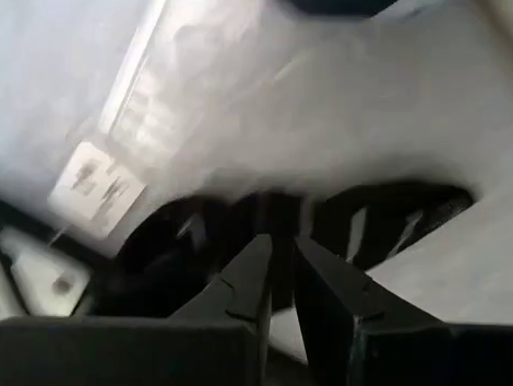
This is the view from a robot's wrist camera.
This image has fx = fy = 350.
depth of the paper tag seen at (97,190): 16.0 cm
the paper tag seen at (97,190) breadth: 3.3 cm
